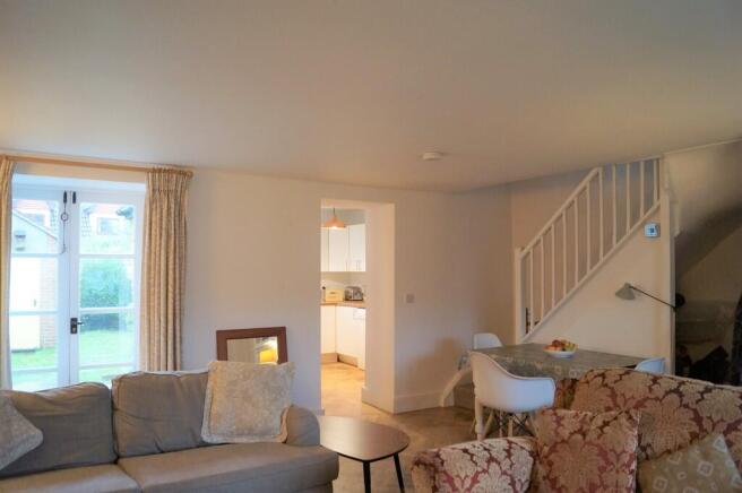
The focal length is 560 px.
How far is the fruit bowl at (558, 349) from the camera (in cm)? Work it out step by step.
Edge pixels: (544, 347), (576, 350)
Physical size ≈ 25.4 cm
Size in pixels = √((576 − 544)² + (350 − 347)²) = 32 px
Distance = focal length × physical size / size in pixels = 560 × 25.4 / 32 = 444.5 cm
